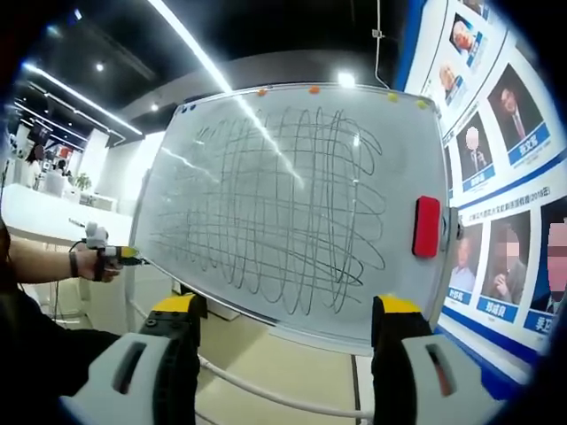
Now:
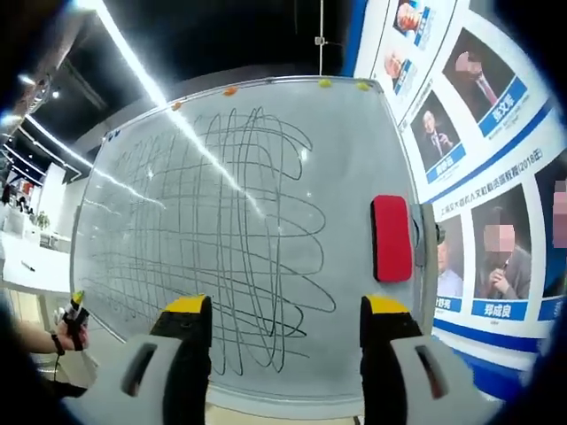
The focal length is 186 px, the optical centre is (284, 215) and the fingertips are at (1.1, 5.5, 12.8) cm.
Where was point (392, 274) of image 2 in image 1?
[423, 251]
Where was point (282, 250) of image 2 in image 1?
[356, 222]
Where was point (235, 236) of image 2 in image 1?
[323, 208]
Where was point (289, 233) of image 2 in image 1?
[362, 211]
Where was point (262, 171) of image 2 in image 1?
[345, 164]
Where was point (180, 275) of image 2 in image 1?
[272, 233]
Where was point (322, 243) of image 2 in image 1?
[383, 221]
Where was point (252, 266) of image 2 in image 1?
[334, 231]
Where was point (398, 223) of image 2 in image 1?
[433, 218]
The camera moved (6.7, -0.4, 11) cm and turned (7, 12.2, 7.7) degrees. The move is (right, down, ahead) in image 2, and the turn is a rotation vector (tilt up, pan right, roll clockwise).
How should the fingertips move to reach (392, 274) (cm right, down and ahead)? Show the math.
In image 1: (423, 251)
Lens distortion: too large to triangulate
Depth by eye ≈ 19.0 cm
Right of the camera ≈ 13.1 cm
Down from the camera ≈ 7.1 cm
From the fingertips = (right, down, depth) − fingertips = (13.1, 7.1, 19.0) − (1.1, 5.5, 12.8) = (12.0, 1.6, 6.2) cm
Would closing now pinch that exact spot? no
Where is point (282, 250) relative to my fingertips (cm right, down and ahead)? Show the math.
In image 1: (356, 222)
Lens distortion: too large to triangulate
Depth by eye ≈ 23.4 cm
Right of the camera ≈ -0.4 cm
Down from the camera ≈ 4.5 cm
From the fingertips = (right, down, depth) − fingertips = (-0.4, 4.5, 23.4) − (1.1, 5.5, 12.8) = (-1.5, -1.0, 10.6) cm
Would closing now pinch that exact spot? no
